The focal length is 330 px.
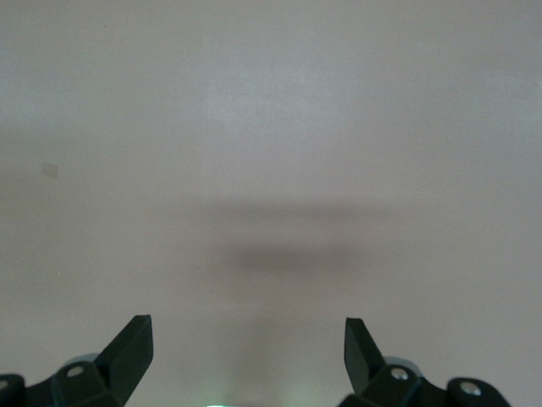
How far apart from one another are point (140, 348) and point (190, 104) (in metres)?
0.478

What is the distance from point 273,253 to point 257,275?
0.052 m

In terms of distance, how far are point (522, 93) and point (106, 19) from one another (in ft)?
2.276

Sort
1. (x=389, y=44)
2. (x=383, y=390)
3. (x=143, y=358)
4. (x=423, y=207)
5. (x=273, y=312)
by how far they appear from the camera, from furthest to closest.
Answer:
(x=273, y=312), (x=423, y=207), (x=389, y=44), (x=143, y=358), (x=383, y=390)

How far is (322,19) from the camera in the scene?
522mm

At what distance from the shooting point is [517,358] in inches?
24.22

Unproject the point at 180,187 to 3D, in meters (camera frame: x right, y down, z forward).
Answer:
(-0.161, -0.030, 0.573)

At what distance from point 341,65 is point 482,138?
26.8cm

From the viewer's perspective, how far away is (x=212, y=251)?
591 millimetres

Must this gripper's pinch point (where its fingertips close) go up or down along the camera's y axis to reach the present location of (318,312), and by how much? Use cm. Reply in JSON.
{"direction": "down", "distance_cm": 14.0}

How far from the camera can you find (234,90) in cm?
54.3

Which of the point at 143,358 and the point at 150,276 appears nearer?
the point at 143,358

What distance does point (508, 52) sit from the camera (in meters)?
0.525

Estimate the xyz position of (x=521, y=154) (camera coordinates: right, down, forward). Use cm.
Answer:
(42.2, -8.5, 55.2)

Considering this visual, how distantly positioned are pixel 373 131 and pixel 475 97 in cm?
17.5

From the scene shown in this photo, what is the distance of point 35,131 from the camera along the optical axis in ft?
1.841

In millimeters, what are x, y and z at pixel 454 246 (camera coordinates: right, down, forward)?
(324, 74, 581)

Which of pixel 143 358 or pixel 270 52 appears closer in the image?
pixel 143 358

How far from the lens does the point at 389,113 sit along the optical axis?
1.789 feet

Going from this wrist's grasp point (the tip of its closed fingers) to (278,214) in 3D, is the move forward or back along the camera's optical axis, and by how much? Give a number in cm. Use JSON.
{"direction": "forward", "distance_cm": 41.4}

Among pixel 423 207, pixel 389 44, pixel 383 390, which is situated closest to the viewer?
pixel 383 390

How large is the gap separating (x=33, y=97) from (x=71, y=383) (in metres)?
0.614

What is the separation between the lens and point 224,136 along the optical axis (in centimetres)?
55.7

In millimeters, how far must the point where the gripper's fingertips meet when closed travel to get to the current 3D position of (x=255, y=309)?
465

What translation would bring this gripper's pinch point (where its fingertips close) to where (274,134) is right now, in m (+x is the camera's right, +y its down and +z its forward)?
(0.014, -0.179, 0.391)

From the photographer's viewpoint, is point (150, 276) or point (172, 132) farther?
point (150, 276)

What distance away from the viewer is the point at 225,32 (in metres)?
0.528
